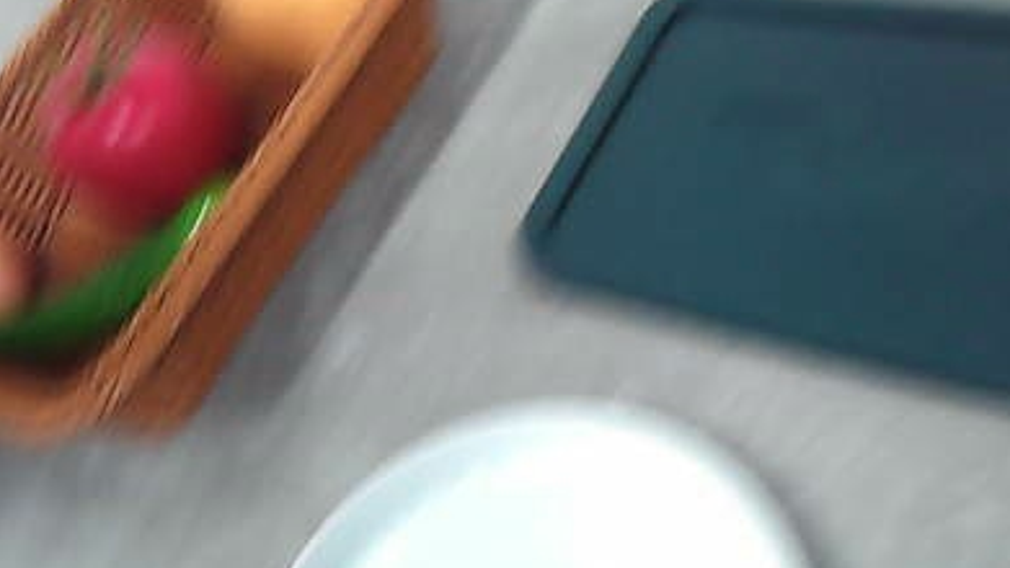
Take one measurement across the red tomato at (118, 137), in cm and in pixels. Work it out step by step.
True span ≈ 7.4 cm
Edges: (73, 180), (200, 63)
Span in pixels = √((200 − 73)² + (180 − 63)²) = 173 px
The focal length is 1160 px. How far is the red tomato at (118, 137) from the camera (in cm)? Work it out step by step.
Depth = focal length × true span ÷ span in pixels = 1160 × 7.4 ÷ 173 = 49.6 cm
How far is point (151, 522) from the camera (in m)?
0.460
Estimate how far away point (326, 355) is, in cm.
47.3
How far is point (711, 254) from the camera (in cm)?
42.7
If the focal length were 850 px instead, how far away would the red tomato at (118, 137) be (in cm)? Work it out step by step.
Depth = focal length × true span ÷ span in pixels = 850 × 7.4 ÷ 173 = 36.4 cm
